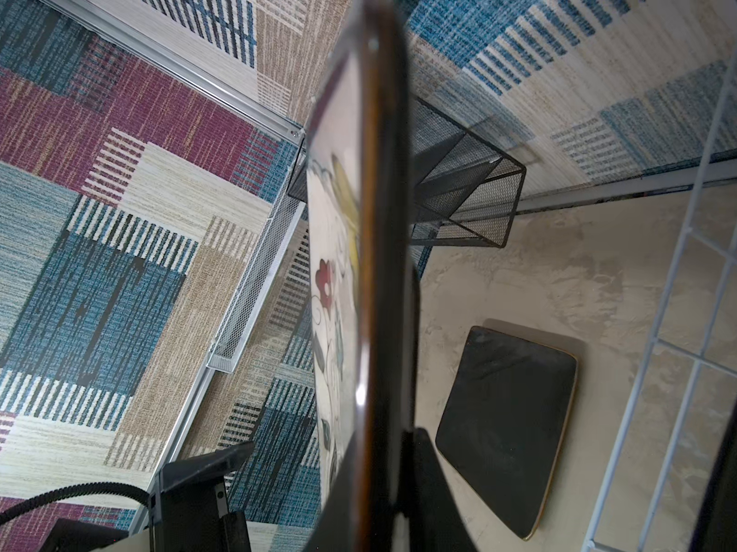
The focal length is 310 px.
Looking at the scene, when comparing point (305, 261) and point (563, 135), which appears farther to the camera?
point (305, 261)

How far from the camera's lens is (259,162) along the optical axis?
73.7 centimetres

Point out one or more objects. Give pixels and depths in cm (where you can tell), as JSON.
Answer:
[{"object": "black plate", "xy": [505, 429], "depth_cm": 41.1}, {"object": "held plate", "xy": [371, 287]}]

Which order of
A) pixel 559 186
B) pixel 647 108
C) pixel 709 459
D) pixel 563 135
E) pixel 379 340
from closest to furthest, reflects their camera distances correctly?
pixel 379 340 < pixel 709 459 < pixel 647 108 < pixel 563 135 < pixel 559 186

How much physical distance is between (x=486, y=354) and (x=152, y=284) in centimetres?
68.0

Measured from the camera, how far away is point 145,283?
68.2 cm

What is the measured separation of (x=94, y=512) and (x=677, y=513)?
0.97 meters

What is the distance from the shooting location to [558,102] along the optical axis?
1.187ft

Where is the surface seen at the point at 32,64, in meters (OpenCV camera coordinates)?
(-0.606, -0.357, 0.599)

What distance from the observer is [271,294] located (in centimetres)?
76.9

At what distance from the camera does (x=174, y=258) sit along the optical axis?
69.6cm

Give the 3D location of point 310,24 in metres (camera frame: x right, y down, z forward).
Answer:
(-0.075, -0.309, 0.411)

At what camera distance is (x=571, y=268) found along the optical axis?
42.1cm

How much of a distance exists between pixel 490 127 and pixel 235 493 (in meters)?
0.92

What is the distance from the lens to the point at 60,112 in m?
0.62

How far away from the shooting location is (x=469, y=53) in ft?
1.17

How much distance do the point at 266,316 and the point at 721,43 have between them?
80.1 cm

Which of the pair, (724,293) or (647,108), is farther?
(647,108)
